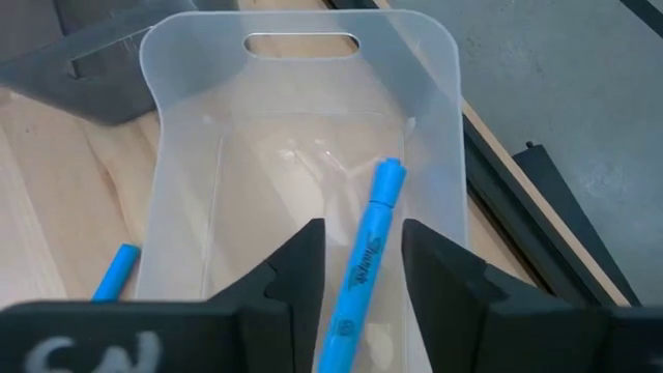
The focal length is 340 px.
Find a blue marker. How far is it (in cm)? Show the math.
Position in the image: (370, 244)
Edge pixels: (348, 262), (377, 271)
Apparent size = sqrt((377 - 348)**2 + (271 - 262)**2) = 30 px
Real size ~ 1.6 cm
Distance from the camera = focal length * real size / apparent size = 340 * 1.6 / 30 = 18.1 cm
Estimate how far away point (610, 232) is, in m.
1.02
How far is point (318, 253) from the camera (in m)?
0.09
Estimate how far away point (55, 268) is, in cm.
20.9
